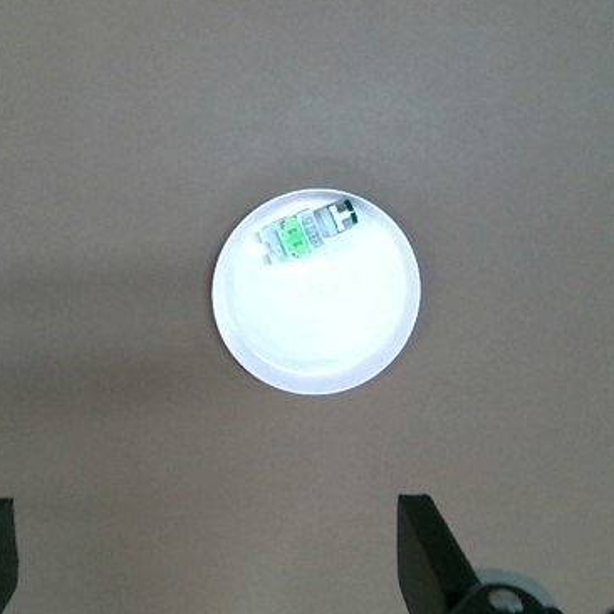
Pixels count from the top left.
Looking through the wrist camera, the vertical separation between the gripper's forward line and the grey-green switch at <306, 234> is 4.7 cm up.
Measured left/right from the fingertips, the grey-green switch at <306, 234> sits 6.3 cm to the right.
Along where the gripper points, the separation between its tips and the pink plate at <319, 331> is 42.7 cm.
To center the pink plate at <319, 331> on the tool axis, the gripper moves 8.0 cm to the right and 4.3 cm down.
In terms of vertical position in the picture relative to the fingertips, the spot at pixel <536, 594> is further down.
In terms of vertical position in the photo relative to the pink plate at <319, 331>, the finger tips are further down.
